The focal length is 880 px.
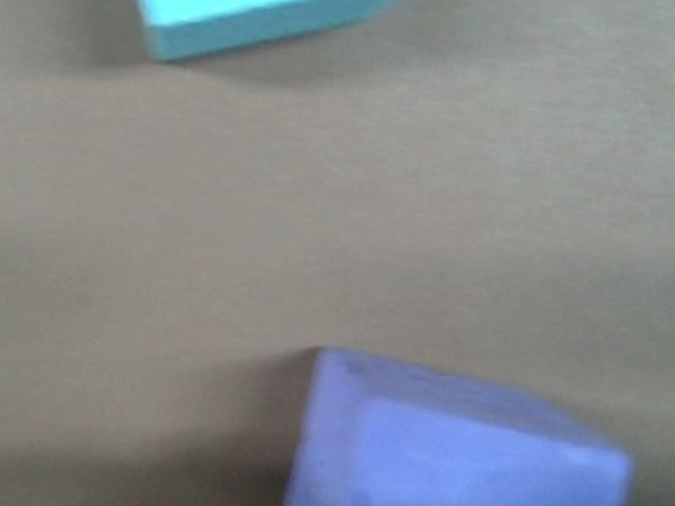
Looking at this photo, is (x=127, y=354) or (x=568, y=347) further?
(x=568, y=347)

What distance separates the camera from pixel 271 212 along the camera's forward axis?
0.769ft

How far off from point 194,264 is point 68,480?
6.7cm

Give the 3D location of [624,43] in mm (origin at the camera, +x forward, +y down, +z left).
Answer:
(249, -58, -79)

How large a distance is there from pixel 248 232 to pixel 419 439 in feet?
0.25

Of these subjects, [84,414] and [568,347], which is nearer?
[84,414]

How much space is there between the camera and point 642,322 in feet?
0.84

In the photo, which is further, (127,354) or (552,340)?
(552,340)

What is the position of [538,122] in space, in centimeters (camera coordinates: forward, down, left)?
(24.6, -3.6, -5.5)

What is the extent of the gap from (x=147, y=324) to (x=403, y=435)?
80mm

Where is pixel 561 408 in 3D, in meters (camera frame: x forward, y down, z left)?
(0.254, 0.043, -0.062)

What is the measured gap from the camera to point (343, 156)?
23.7cm

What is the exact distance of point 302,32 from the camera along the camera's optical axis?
22.9cm

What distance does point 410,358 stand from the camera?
0.804 ft

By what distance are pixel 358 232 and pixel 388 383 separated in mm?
49

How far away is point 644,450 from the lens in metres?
0.26

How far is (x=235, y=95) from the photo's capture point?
0.755 feet

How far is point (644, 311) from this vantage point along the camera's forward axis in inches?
10.10

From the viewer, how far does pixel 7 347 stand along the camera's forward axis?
0.736ft

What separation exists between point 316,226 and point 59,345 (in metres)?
0.08

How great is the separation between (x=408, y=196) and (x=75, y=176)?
0.09m
